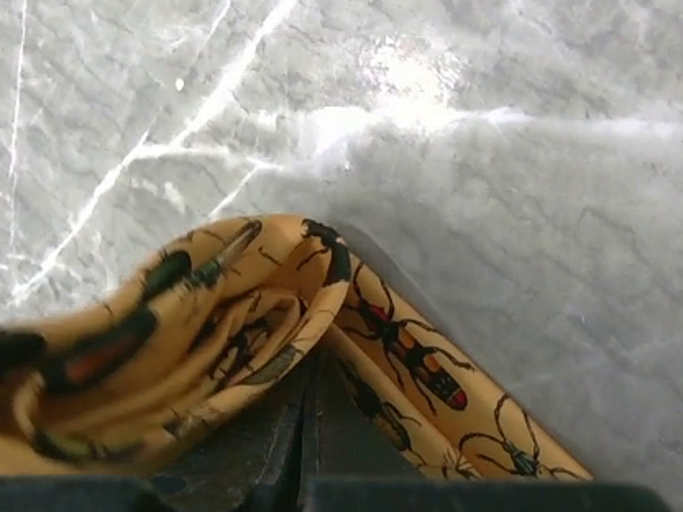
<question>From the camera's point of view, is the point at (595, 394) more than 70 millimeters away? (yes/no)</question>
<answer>Yes.</answer>
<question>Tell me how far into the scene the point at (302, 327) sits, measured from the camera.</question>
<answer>122 millimeters.</answer>
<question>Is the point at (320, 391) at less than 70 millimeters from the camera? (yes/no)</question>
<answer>No.</answer>
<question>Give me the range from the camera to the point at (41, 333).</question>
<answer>87 millimeters.</answer>
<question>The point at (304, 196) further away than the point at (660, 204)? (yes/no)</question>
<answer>Yes.</answer>
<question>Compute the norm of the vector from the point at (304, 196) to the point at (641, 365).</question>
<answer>77 millimeters.</answer>
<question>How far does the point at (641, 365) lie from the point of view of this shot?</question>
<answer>112 millimeters.</answer>
